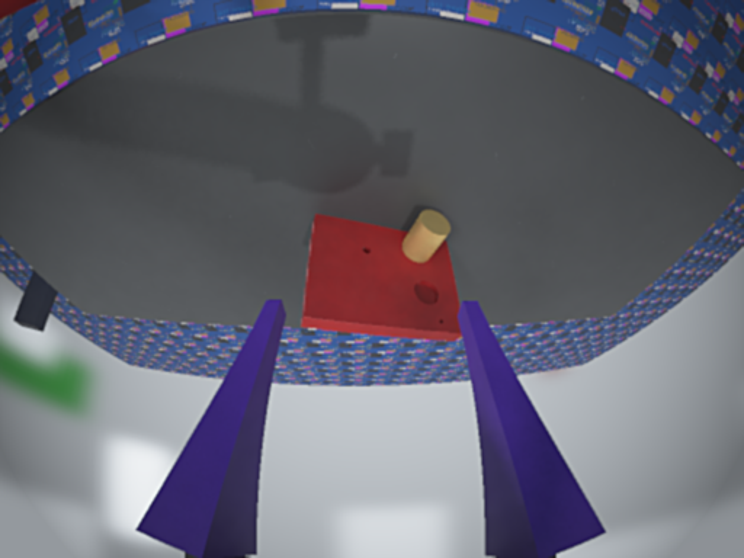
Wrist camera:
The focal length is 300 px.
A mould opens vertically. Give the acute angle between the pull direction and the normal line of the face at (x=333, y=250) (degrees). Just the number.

90

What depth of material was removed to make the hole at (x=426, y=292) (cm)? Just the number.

0.8

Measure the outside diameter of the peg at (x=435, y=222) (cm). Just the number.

3.5

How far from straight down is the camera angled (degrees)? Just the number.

57

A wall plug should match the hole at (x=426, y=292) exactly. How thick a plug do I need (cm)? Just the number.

2.9

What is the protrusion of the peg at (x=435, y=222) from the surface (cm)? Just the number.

4.7

